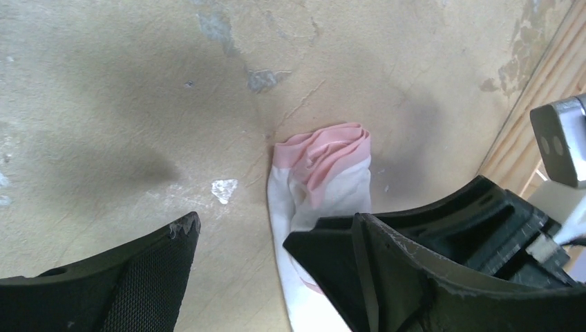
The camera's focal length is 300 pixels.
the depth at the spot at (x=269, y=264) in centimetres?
~22.8 centimeters

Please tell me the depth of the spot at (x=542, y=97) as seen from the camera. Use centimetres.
~31.6 centimeters

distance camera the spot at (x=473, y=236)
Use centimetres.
~13.2 centimeters

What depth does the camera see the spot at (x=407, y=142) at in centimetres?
~25.9 centimeters

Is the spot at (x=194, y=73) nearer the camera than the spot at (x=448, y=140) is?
yes

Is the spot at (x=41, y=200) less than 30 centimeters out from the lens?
yes

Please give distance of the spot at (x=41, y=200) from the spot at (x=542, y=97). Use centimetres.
~43.3 centimeters

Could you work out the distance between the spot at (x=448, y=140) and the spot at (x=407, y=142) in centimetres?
~6.3 centimeters

